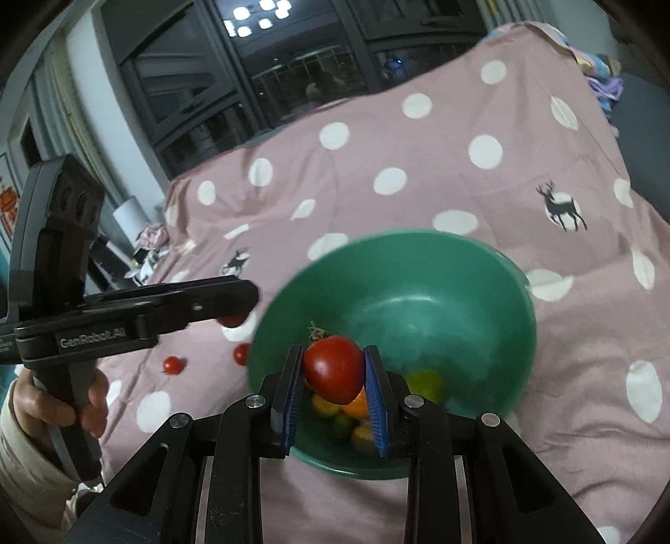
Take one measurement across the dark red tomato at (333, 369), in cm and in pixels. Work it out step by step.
Real size ≈ 3.0 cm
Edges: (333, 335), (333, 403)
Apparent size = 403 - 335 = 68 px
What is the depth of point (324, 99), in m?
1.007
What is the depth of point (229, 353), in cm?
30.8
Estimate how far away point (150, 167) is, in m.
1.085
